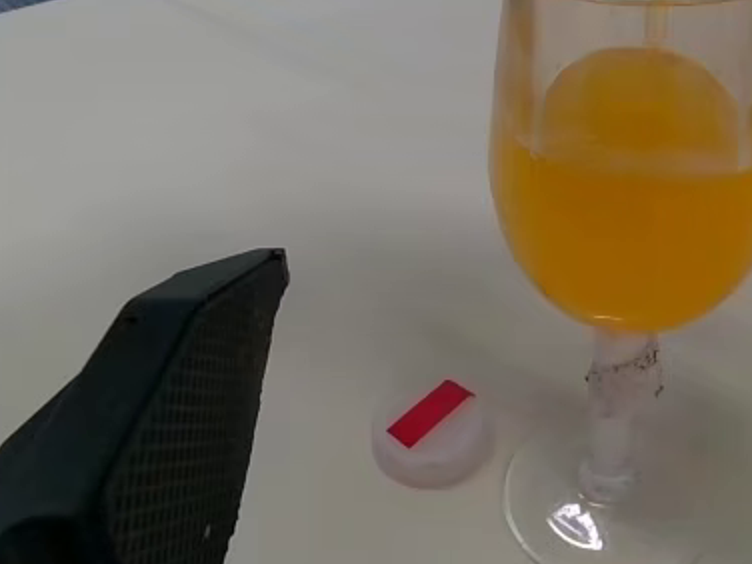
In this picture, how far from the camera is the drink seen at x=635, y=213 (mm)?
163 millimeters
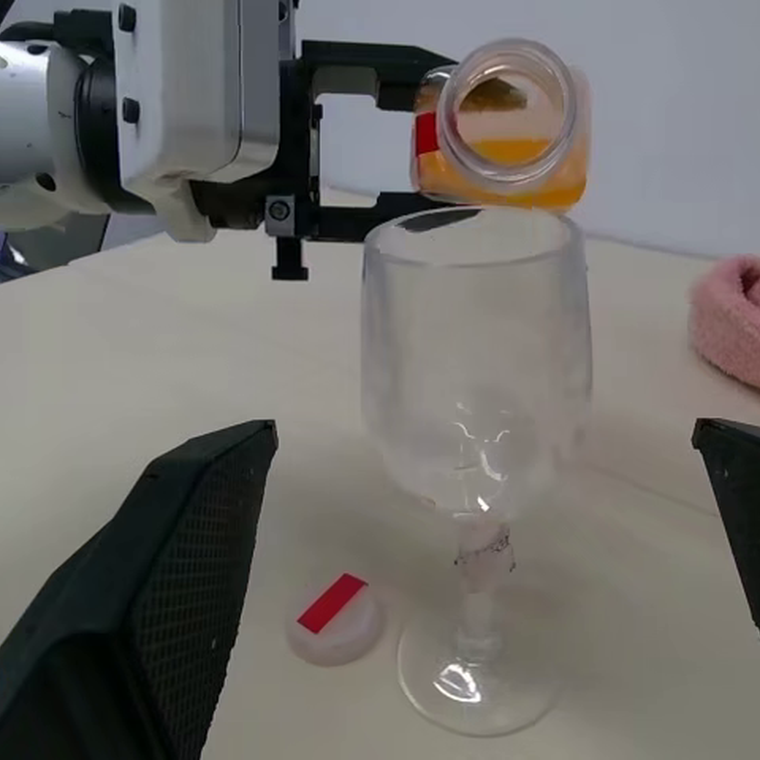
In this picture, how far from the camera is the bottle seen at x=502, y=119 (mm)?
173 millimeters
